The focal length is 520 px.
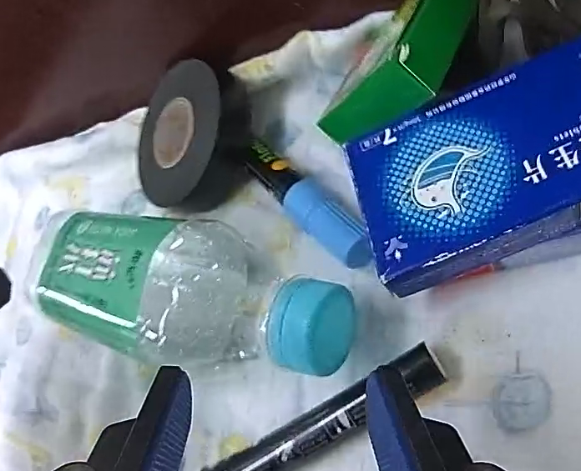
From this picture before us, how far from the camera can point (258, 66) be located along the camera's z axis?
0.23m

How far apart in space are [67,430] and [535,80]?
10.26 inches

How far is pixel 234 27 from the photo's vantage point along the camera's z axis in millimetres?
226

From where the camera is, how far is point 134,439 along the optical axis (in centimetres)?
8.4

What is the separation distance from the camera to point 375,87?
6.34 inches

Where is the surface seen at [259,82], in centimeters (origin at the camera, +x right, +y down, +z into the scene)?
(-1.5, -7.3, 23.8)

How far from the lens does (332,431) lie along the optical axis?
6.11 inches

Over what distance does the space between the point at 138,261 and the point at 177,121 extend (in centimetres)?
8.9

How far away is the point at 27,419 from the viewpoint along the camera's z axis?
255mm

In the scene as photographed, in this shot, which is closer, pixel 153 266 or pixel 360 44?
pixel 153 266

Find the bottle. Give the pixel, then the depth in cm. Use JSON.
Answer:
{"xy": [159, 293], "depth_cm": 16.8}

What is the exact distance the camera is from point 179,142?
0.23 m

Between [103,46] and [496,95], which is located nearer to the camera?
[496,95]

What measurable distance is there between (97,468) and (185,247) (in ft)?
0.34

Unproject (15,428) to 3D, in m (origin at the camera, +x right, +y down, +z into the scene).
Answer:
(-0.163, 0.114, 0.259)

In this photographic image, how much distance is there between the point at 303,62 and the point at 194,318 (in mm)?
130

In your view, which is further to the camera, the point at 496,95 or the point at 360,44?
the point at 360,44

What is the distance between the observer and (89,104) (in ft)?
0.94
